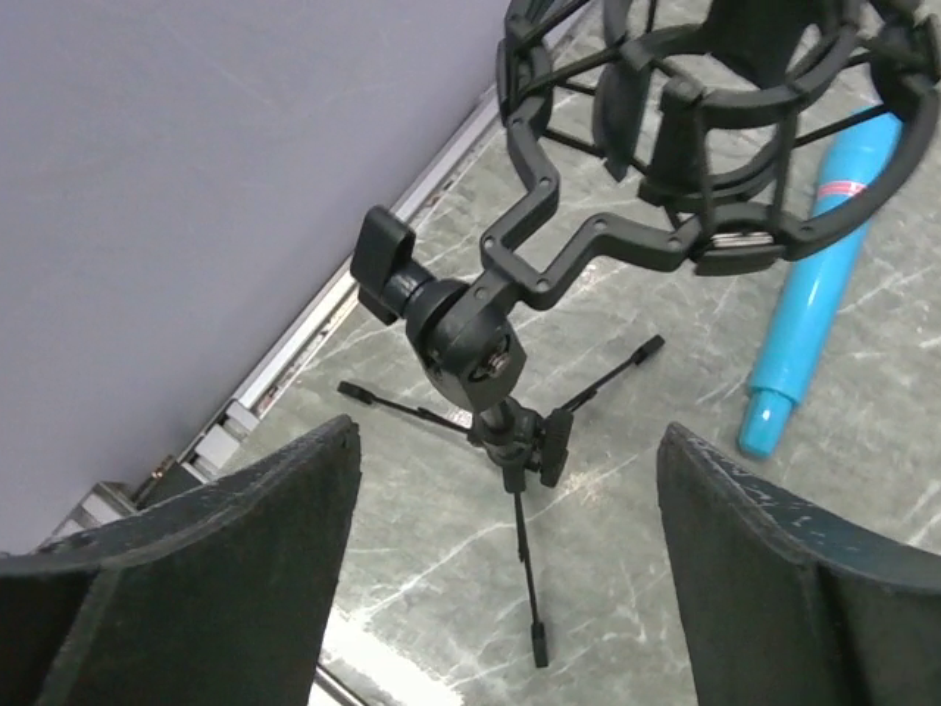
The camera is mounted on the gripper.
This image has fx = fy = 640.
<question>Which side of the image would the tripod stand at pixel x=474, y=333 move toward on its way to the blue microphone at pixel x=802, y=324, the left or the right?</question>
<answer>right</answer>
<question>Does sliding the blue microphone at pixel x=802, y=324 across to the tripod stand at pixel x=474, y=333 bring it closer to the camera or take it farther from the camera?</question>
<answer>closer</answer>
